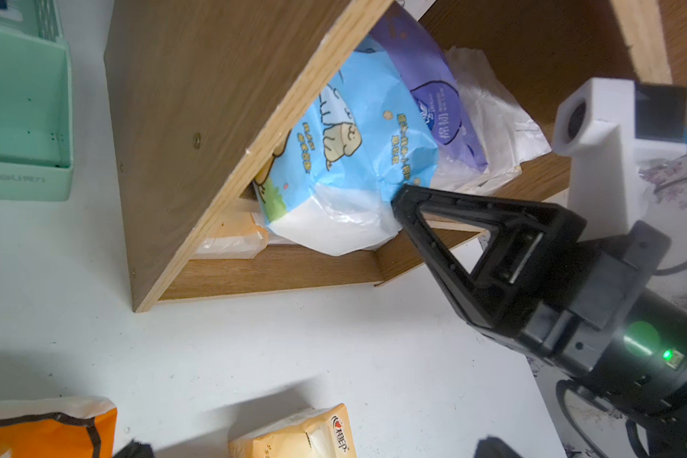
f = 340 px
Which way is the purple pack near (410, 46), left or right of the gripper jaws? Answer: right
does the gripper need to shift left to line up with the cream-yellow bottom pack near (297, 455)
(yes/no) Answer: yes
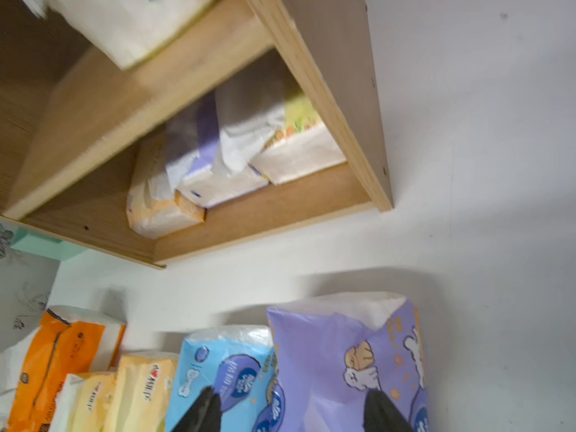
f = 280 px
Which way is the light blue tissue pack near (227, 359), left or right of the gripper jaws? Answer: left
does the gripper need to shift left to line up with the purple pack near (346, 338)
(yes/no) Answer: no
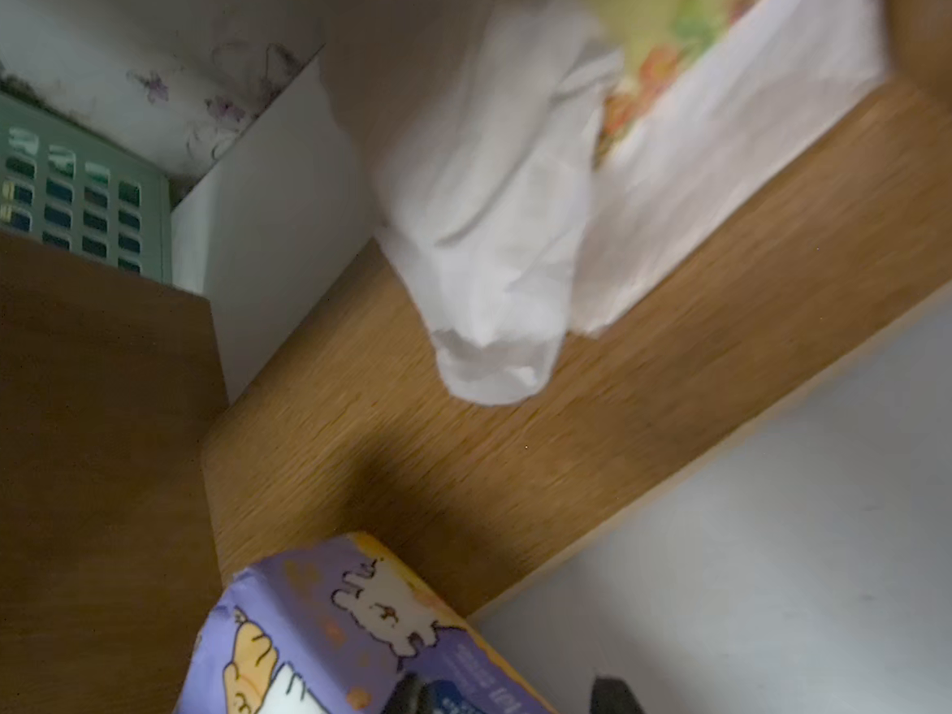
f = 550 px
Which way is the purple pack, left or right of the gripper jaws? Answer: left
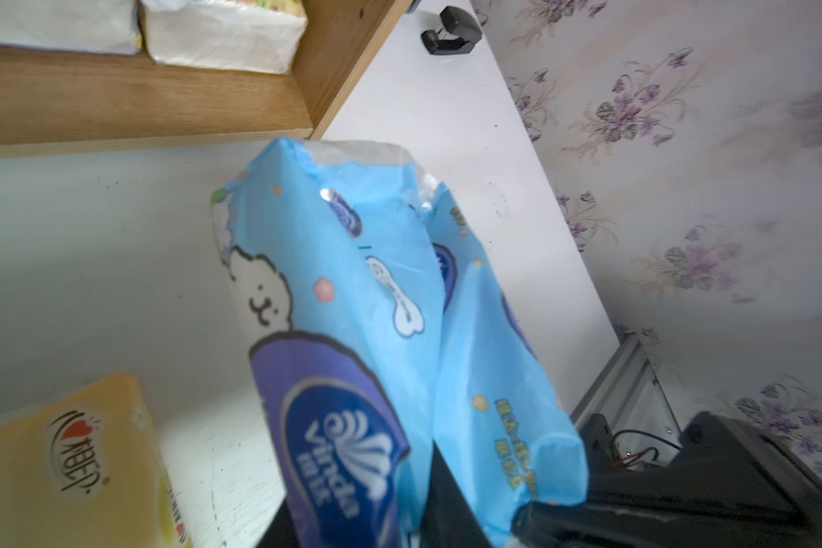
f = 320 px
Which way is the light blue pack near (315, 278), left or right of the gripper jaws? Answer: left
